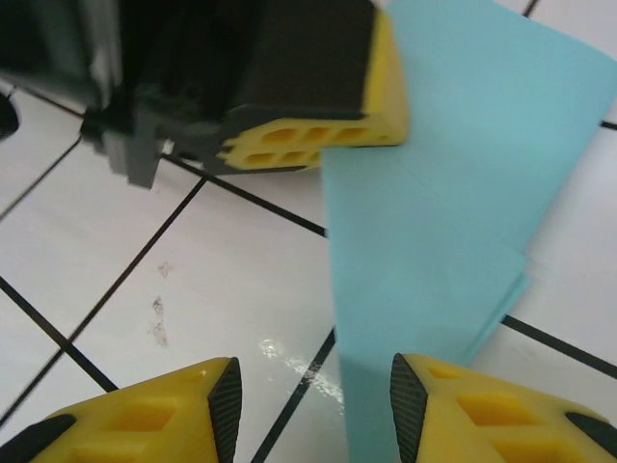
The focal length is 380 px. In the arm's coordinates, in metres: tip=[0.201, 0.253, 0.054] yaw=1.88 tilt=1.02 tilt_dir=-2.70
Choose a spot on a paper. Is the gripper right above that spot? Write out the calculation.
Paper: at (434, 216)
Spot straight below the gripper: (342, 400)
Gap right in the image ≈ 0.039 m
Gap up in the image ≈ 0.058 m
Image right, in the arm's axes = (cos(yaw), sin(yaw)) = (cos(1.88), sin(1.88)) = (-0.304, 0.953)
Image up, in the arm's axes = (-sin(yaw), cos(yaw)) = (-0.953, -0.304)
Move = gap right × image right + gap up × image up = 0.039 × (-0.304, 0.953) + 0.058 × (-0.953, -0.304) = (-0.067, 0.020) m
New position = tip + move = (0.201, 0.253) + (-0.067, 0.020) = (0.134, 0.273) m
Distance to move = √((-0.067)² + 0.020²) = 0.070 m
Lined up (within 0.02 m)? 0.070 ≥ 0.02, so no
